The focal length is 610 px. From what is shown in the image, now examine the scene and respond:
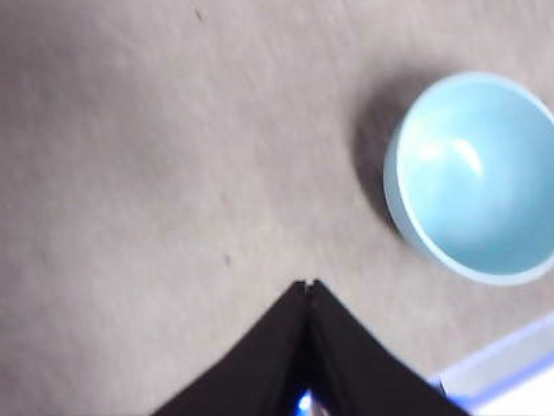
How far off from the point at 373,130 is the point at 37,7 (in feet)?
0.674

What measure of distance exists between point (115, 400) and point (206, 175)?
4.92 inches

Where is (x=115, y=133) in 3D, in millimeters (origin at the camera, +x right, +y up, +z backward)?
(-87, 41, -337)

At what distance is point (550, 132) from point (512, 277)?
0.094 metres

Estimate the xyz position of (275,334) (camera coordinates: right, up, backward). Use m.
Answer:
(0.000, -0.021, -0.105)

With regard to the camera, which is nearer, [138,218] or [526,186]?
[138,218]

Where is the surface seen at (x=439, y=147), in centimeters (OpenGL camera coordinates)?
(10.6, 4.0, -39.5)

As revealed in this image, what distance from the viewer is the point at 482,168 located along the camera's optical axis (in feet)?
1.284

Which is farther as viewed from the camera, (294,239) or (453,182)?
(453,182)

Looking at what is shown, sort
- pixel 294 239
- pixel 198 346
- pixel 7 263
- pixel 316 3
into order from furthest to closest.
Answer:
pixel 316 3 > pixel 294 239 > pixel 198 346 > pixel 7 263

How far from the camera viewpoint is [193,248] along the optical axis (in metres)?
0.340

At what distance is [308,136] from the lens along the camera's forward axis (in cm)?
37.1

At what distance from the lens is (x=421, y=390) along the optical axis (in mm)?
86

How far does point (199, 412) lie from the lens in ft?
0.271

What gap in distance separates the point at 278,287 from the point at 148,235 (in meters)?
0.078

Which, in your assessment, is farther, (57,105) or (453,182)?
(453,182)

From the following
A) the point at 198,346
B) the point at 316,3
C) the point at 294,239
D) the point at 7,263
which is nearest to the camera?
the point at 7,263

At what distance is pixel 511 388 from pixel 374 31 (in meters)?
0.245

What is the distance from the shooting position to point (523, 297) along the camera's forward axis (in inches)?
15.74

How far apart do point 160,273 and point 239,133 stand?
0.298ft

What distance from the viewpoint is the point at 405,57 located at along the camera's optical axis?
40.0 centimetres

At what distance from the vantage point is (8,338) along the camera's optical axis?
0.308 metres

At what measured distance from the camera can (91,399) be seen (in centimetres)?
31.4
